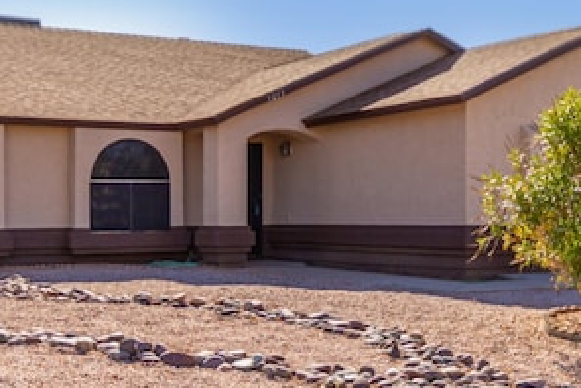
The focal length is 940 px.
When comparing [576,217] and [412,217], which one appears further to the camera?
[412,217]

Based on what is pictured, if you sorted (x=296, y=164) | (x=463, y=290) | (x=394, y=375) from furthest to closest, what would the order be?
1. (x=296, y=164)
2. (x=463, y=290)
3. (x=394, y=375)

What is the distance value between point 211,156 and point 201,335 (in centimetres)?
957

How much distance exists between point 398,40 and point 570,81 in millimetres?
4149

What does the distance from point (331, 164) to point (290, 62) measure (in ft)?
19.3

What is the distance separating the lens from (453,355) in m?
8.33

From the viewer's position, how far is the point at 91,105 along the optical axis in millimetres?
19055

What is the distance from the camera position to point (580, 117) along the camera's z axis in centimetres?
875

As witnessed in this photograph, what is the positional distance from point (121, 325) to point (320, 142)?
10542 mm

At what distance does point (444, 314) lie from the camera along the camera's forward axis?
36.2 ft

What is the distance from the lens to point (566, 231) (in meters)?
8.80

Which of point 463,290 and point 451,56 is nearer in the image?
point 463,290

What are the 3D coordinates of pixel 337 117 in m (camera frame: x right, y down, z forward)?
(0.94, -1.52, 18.70)

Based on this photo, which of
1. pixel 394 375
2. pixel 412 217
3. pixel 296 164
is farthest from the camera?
pixel 296 164

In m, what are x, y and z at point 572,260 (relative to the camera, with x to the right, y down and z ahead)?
(2.65, 0.63, 8.86)

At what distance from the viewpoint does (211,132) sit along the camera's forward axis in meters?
18.4

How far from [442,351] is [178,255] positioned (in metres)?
11.7

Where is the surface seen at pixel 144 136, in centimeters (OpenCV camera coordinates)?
(-297, -116, 1917)

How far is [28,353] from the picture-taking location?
7927 mm

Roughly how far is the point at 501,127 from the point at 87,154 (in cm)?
793

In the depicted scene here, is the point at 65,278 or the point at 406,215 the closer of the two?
the point at 65,278

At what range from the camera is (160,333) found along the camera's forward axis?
30.1ft

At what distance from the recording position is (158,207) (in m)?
19.4
